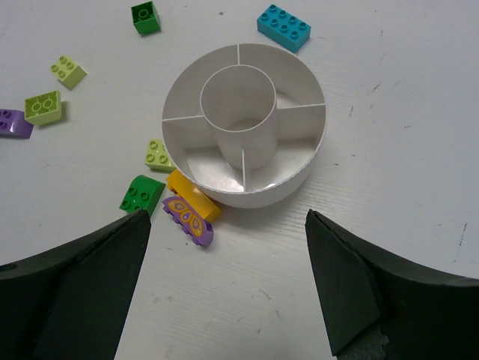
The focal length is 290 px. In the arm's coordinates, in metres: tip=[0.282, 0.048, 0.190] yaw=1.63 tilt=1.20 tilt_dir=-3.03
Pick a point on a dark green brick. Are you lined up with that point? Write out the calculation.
Dark green brick: at (141, 195)
Where the gripper would land if lowered straight down: (255, 250)
Error right in the picture: about -0.126 m
Error up in the picture: about 0.058 m
Picture right, in the arm's axes = (cos(yaw), sin(yaw)) = (cos(1.63), sin(1.63)) = (-0.059, 0.998)
Picture up, in the arm's axes = (-sin(yaw), cos(yaw)) = (-0.998, -0.059)
Move = error right * picture right + error up * picture up = -0.126 * (-0.059, 0.998) + 0.058 * (-0.998, -0.059) = (-0.050, -0.129) m
Target = tip + move = (0.282, 0.048) + (-0.050, -0.129) = (0.232, -0.081) m
Distance to move = sqrt((-0.050)^2 + (-0.129)^2) = 0.138 m
Lined up (within 0.02 m)? 0.138 >= 0.02, so no
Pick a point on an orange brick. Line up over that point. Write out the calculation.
Orange brick: at (193, 196)
Where the gripper would land if lowered straight down: (255, 250)
Error right in the picture: about -0.062 m
Error up in the picture: about 0.051 m
Picture right, in the arm's axes = (cos(yaw), sin(yaw)) = (cos(1.63), sin(1.63)) = (-0.059, 0.998)
Picture up, in the arm's axes = (-sin(yaw), cos(yaw)) = (-0.998, -0.059)
Move = error right * picture right + error up * picture up = -0.062 * (-0.059, 0.998) + 0.051 * (-0.998, -0.059) = (-0.047, -0.065) m
Target = tip + move = (0.282, 0.048) + (-0.047, -0.065) = (0.235, -0.017) m
Distance to move = sqrt((-0.047)^2 + (-0.065)^2) = 0.080 m
Lined up already (within 0.02 m)? 0.080 >= 0.02, so no
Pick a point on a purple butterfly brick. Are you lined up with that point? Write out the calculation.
Purple butterfly brick: at (188, 220)
Where the gripper would land if lowered straight down: (255, 250)
Error right in the picture: about -0.066 m
Error up in the picture: about 0.026 m
Picture right, in the arm's axes = (cos(yaw), sin(yaw)) = (cos(1.63), sin(1.63)) = (-0.059, 0.998)
Picture up, in the arm's axes = (-sin(yaw), cos(yaw)) = (-0.998, -0.059)
Move = error right * picture right + error up * picture up = -0.066 * (-0.059, 0.998) + 0.026 * (-0.998, -0.059) = (-0.022, -0.067) m
Target = tip + move = (0.282, 0.048) + (-0.022, -0.067) = (0.260, -0.019) m
Distance to move = sqrt((-0.022)^2 + (-0.067)^2) = 0.071 m
Lined up (within 0.02 m)? 0.071 >= 0.02, so no
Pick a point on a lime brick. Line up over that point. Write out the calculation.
Lime brick: at (159, 156)
Where the gripper would land if lowered straight down: (255, 250)
Error right in the picture: about -0.107 m
Error up in the picture: about 0.103 m
Picture right, in the arm's axes = (cos(yaw), sin(yaw)) = (cos(1.63), sin(1.63)) = (-0.059, 0.998)
Picture up, in the arm's axes = (-sin(yaw), cos(yaw)) = (-0.998, -0.059)
Move = error right * picture right + error up * picture up = -0.107 * (-0.059, 0.998) + 0.103 * (-0.998, -0.059) = (-0.096, -0.113) m
Target = tip + move = (0.282, 0.048) + (-0.096, -0.113) = (0.186, -0.065) m
Distance to move = sqrt((-0.096)^2 + (-0.113)^2) = 0.148 m
Lined up already (within 0.02 m)? 0.148 >= 0.02, so no
